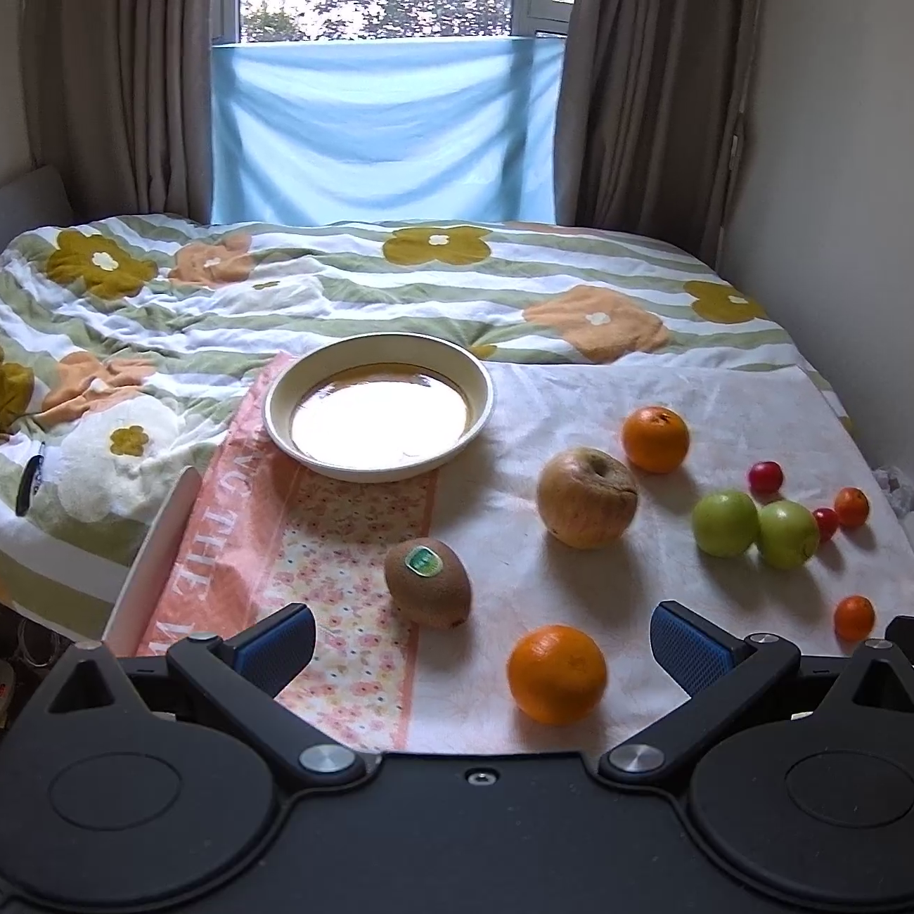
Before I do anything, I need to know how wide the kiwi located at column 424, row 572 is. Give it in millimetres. roughly 48 millimetres
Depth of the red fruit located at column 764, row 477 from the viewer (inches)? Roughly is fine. Approximately 17 inches.
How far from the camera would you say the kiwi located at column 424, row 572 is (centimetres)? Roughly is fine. Around 31 centimetres.
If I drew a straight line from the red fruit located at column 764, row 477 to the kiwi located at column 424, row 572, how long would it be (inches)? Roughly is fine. Looks like 12 inches.
